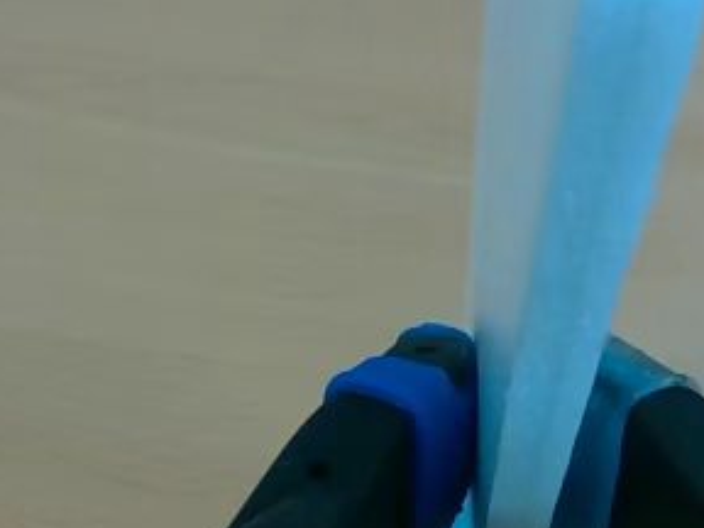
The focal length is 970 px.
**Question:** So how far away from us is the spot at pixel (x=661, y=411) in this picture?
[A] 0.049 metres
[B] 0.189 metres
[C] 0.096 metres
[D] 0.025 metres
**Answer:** C

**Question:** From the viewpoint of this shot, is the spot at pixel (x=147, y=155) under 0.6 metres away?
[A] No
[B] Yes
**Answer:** B

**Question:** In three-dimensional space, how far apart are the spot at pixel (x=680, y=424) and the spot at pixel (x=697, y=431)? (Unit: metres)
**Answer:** 0.002 metres

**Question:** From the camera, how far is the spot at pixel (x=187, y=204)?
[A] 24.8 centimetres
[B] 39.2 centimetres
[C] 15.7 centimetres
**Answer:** A

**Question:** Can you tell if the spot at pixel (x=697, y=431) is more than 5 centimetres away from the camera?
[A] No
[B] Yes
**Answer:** B

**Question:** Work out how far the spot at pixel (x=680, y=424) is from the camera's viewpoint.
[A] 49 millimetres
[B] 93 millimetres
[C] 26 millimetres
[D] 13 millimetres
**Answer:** B

